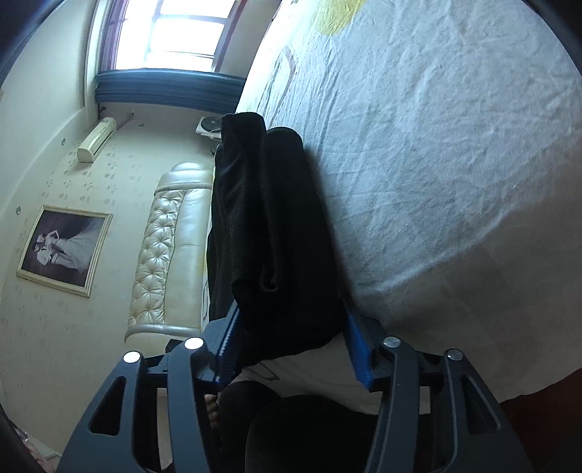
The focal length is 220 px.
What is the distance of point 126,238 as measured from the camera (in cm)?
158.4

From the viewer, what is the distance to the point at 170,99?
221.3 centimetres

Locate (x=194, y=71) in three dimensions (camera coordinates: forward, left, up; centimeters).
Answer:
(202.9, 130.6, 225.5)

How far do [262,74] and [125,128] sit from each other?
3.068 metres

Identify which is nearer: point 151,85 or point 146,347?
point 146,347

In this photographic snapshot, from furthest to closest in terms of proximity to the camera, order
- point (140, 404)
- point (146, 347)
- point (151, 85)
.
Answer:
point (151, 85)
point (146, 347)
point (140, 404)

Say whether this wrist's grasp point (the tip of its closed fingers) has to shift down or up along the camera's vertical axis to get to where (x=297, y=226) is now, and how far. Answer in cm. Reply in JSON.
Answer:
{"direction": "up", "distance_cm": 4.5}

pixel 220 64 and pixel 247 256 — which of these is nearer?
pixel 247 256

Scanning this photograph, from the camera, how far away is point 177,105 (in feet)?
7.631

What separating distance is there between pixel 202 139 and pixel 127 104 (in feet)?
5.018

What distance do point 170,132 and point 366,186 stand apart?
321.1 centimetres

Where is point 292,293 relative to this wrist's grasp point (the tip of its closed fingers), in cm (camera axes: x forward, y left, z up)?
(-2.7, 0.2, 1.4)

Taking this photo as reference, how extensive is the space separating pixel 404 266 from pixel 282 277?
5.4 centimetres

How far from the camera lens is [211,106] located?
8.176 ft

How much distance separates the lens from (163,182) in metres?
1.755

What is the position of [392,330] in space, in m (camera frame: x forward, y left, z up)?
(0.085, -0.042, -0.037)

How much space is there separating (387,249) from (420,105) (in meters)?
0.059

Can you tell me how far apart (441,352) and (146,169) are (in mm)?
2747

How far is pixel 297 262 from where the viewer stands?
10.6 centimetres

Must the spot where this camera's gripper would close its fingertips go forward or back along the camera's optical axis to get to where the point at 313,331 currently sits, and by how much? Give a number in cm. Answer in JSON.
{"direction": "back", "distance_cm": 3.0}

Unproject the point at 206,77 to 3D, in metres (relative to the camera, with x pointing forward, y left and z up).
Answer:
(2.108, 1.137, 2.156)

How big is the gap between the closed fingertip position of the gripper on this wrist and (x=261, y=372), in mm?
197

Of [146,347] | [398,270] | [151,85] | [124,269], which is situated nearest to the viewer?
[398,270]

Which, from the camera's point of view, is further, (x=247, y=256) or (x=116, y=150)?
(x=116, y=150)

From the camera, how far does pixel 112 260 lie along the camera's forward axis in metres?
1.438

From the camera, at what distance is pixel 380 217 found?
0.084 m

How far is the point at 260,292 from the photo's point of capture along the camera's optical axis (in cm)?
9.9
